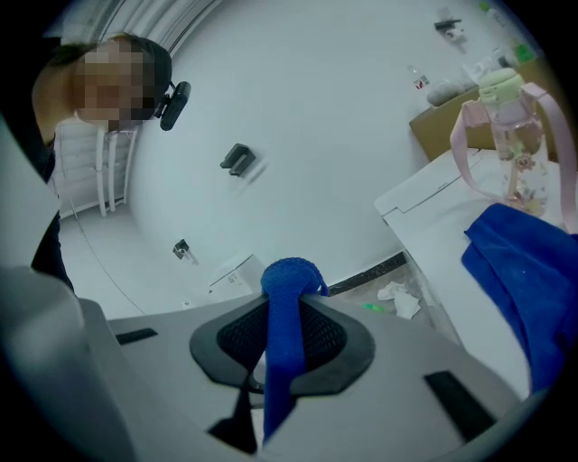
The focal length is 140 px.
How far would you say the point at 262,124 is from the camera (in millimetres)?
633

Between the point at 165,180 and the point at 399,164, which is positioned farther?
the point at 165,180

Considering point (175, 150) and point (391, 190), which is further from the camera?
point (175, 150)

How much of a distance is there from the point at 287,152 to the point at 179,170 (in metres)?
0.950

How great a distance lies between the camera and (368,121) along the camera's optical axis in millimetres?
489

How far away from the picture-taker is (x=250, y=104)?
0.602 meters

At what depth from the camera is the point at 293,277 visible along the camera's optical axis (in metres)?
0.102

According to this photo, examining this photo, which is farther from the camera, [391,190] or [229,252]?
[229,252]

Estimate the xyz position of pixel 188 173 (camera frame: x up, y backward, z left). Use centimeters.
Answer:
(42.5, -90.3, 78.2)

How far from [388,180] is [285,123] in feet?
1.942

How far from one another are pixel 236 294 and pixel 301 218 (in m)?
0.563

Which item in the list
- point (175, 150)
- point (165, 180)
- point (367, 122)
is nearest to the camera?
point (367, 122)

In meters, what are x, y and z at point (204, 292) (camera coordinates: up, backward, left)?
(-0.821, -1.451, 1.025)

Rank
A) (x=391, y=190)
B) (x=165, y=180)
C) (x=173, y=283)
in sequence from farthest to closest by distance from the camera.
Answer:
(x=173, y=283) → (x=165, y=180) → (x=391, y=190)

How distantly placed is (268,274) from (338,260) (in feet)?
2.573

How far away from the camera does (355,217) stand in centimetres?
67.7

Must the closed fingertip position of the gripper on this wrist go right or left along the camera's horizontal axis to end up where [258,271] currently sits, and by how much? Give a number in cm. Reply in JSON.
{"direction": "left", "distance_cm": 14.8}

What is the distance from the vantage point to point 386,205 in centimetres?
37.4

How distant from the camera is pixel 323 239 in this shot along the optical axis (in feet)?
2.543

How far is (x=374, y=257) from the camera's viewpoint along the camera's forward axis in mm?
723

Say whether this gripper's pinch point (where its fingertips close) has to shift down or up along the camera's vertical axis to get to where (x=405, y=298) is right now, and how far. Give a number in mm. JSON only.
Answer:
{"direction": "down", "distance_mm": 292}

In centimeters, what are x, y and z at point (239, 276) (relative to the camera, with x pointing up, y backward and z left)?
(-24.7, -63.6, 23.4)

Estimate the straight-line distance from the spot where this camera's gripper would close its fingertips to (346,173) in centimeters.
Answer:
67.0

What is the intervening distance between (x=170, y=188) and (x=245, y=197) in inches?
34.72

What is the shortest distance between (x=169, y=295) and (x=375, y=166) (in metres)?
2.921

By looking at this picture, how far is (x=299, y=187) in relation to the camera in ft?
2.324

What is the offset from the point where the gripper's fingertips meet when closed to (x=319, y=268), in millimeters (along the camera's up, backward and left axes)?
(-218, -749, -218)
